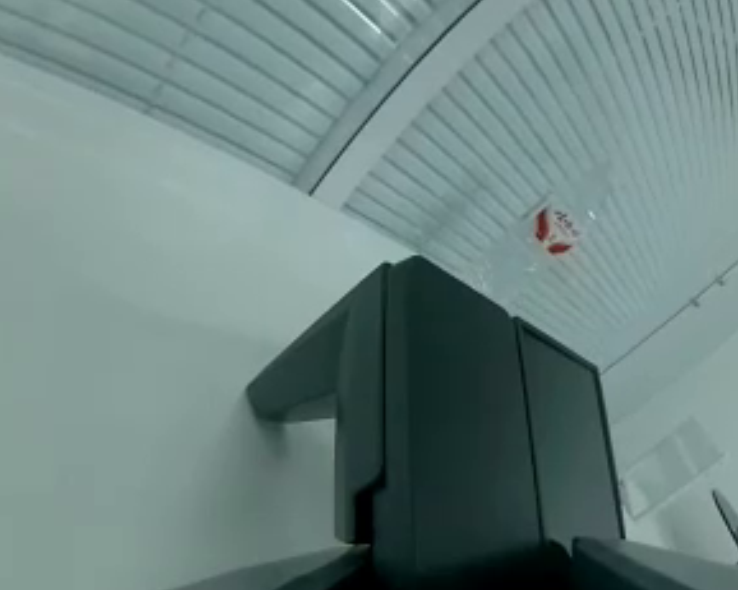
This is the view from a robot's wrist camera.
[request] Looking at this photo, what's the depth of the telephone at 466,550?
[reply] Approximately 8.2 cm
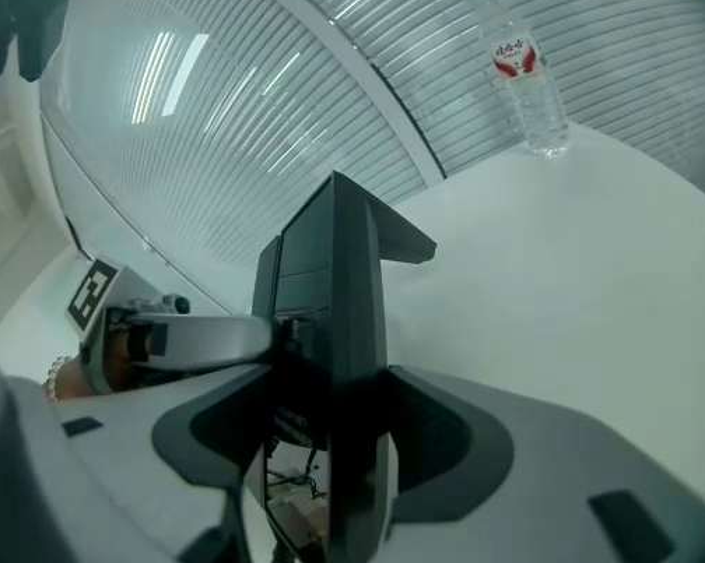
[request] Looking at this photo, what's the depth of the surface at 416,108?
[reply] Approximately 29.7 cm
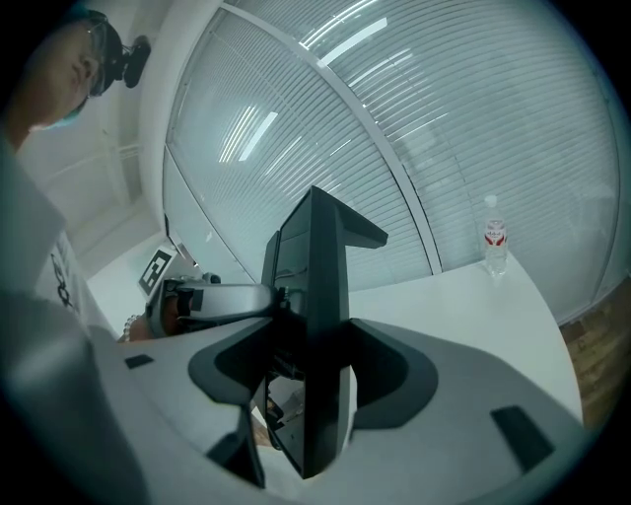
[request] Looking at this photo, what's the depth of the surface at 323,166?
[reply] Approximately 47.1 cm
